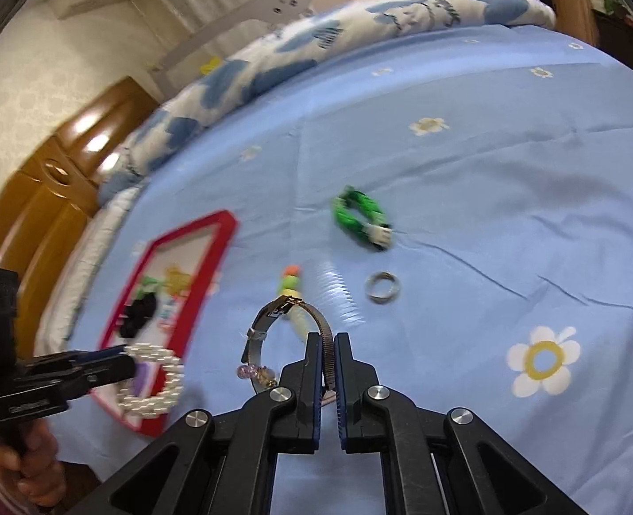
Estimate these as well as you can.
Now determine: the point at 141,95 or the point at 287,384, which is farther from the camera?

The point at 141,95.

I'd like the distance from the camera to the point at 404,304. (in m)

0.179 m.

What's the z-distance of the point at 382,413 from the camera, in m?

0.067 m.

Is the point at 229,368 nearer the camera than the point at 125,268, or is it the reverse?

The point at 229,368.

